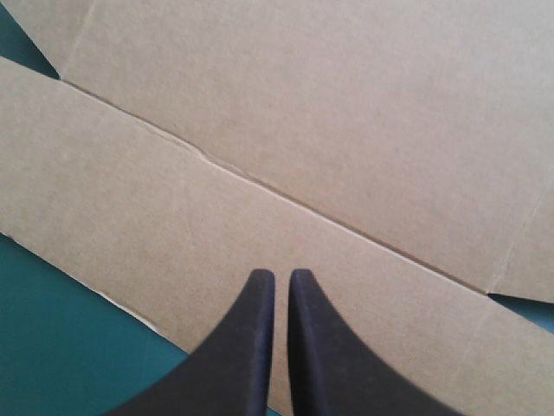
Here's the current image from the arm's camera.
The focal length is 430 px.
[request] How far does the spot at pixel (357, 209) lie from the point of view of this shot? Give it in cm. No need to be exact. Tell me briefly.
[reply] Its depth is about 23 centimeters.
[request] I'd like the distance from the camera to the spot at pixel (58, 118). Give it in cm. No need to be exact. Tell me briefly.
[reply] Approximately 26 centimeters.
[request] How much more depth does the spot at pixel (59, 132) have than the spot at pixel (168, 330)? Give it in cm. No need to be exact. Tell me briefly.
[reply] Roughly 4 centimeters farther from the camera.
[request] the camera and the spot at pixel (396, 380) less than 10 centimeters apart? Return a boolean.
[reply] true
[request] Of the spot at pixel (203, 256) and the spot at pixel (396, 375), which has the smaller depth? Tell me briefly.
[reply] the spot at pixel (396, 375)
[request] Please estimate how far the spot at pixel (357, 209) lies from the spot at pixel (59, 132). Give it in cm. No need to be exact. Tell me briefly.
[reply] Roughly 18 centimeters.
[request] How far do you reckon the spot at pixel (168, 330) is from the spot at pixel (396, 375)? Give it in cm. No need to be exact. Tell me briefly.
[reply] I get 17 centimeters.
